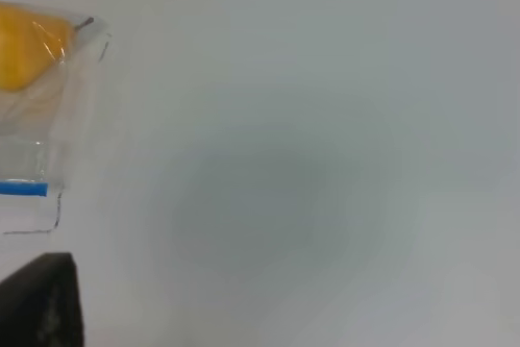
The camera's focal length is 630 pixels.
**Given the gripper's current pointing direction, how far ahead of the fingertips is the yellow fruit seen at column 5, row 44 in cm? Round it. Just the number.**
39

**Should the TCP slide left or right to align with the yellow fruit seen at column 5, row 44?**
left

